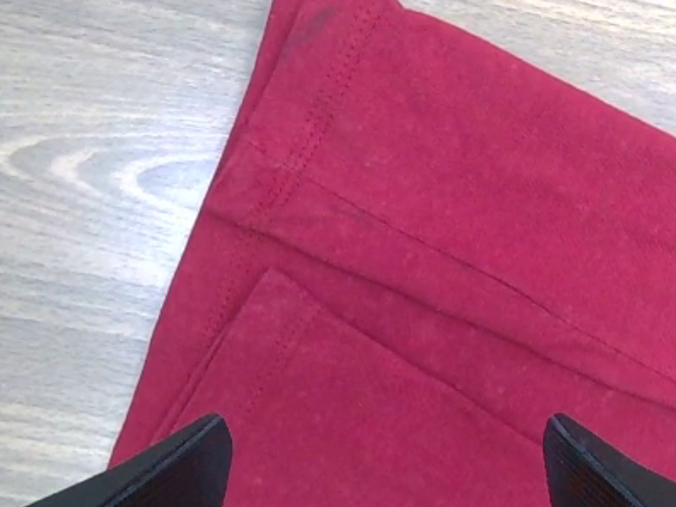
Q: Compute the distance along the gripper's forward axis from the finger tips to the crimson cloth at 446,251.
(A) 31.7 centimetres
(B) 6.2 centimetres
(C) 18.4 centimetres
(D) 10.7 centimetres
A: (D)
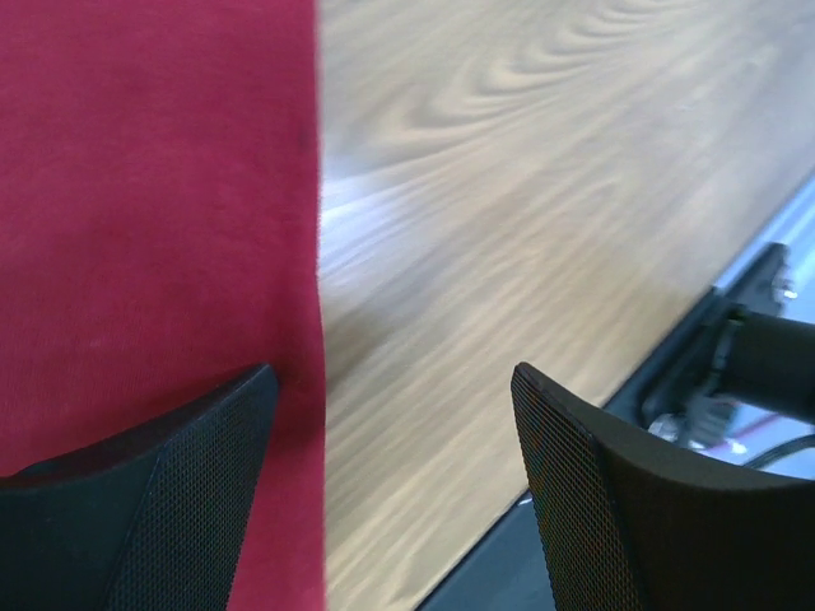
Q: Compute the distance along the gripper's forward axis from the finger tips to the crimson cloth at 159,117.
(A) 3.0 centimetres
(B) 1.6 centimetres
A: (A)
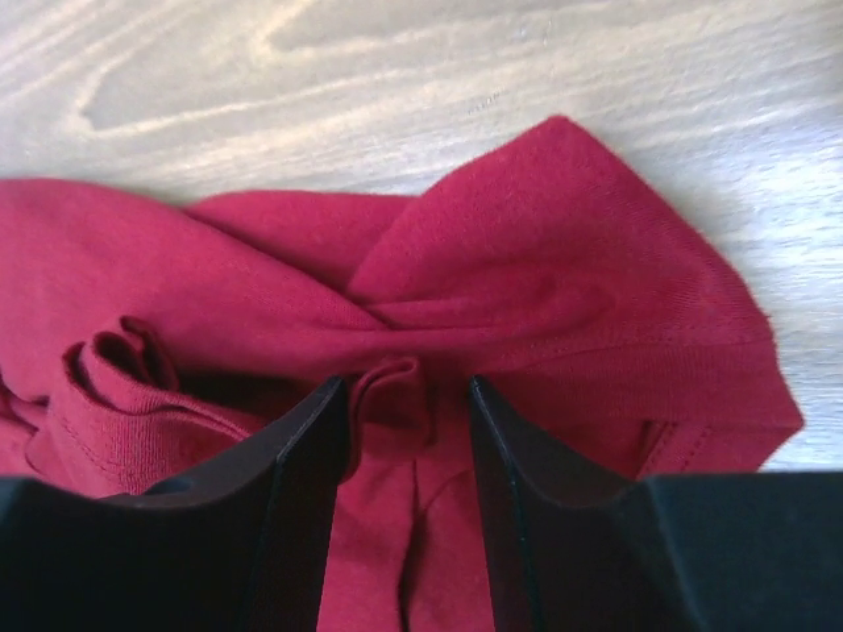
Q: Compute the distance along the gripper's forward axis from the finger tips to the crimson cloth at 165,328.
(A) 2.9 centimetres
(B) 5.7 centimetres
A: (A)
